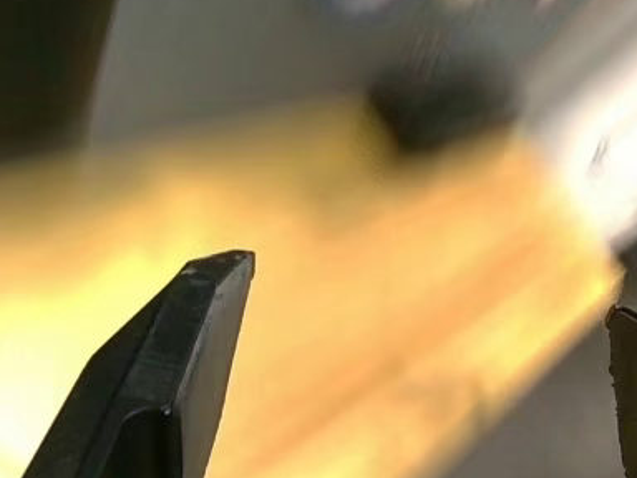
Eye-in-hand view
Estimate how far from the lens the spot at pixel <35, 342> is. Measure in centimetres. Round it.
39
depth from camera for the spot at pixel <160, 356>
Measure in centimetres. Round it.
9
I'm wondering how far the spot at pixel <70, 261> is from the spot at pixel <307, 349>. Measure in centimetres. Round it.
16
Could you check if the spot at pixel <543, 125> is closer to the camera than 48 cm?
no
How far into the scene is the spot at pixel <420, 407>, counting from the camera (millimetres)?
473
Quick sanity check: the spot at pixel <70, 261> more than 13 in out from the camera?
yes
